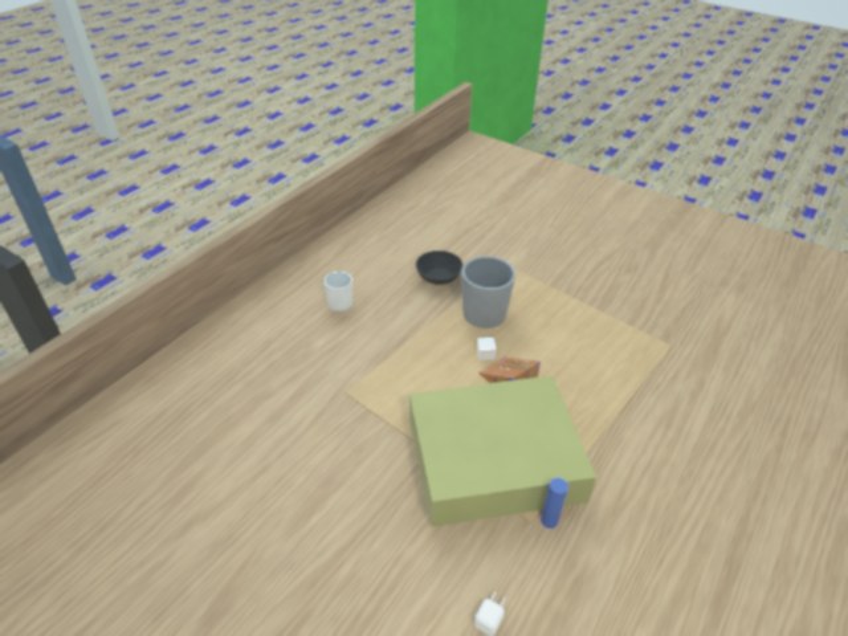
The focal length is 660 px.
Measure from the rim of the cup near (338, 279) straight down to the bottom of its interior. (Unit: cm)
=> 5 cm
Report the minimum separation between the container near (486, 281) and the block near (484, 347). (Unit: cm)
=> 5 cm
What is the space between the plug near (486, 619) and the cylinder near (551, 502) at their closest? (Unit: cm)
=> 12 cm
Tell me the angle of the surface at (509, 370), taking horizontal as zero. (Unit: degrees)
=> 35°
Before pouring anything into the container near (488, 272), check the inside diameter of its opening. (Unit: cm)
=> 8 cm
